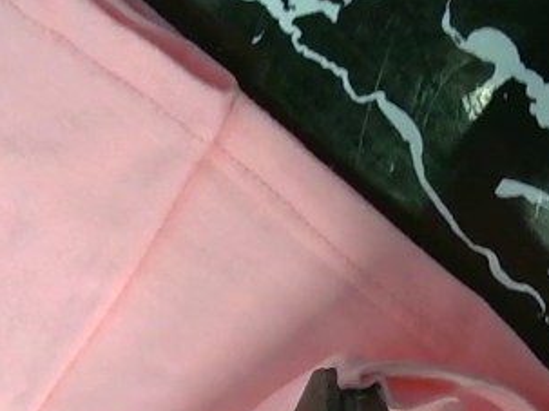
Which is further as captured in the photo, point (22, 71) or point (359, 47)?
point (22, 71)

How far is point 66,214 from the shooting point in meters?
0.23

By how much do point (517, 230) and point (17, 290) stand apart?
0.627 feet

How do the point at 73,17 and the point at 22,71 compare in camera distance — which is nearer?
the point at 73,17

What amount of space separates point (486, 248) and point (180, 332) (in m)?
0.12

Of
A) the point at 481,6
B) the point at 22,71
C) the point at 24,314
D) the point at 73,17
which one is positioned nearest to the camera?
the point at 481,6

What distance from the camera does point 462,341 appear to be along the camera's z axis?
16.8 centimetres

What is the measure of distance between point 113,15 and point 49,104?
4.5cm

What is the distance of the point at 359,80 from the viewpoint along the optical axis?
0.485 ft

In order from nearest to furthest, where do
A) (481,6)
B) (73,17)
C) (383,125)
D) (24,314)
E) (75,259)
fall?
(481,6) < (383,125) < (73,17) < (75,259) < (24,314)

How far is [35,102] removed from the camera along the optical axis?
0.20 m

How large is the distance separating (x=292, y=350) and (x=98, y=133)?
81mm

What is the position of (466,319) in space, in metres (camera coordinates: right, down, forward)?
(0.046, 0.027, 0.165)

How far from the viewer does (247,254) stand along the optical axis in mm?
196

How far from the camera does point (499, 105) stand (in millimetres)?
135

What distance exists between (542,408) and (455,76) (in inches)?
3.38

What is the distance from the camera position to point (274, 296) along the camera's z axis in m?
0.20

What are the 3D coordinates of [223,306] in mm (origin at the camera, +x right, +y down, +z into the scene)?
(-15, 31, 215)

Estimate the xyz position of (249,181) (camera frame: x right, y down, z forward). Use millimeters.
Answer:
(-6, -5, 179)

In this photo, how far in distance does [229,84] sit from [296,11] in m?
0.03

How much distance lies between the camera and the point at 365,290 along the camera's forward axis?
179mm

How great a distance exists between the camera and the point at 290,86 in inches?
6.18

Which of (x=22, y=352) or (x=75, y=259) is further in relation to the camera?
(x=22, y=352)
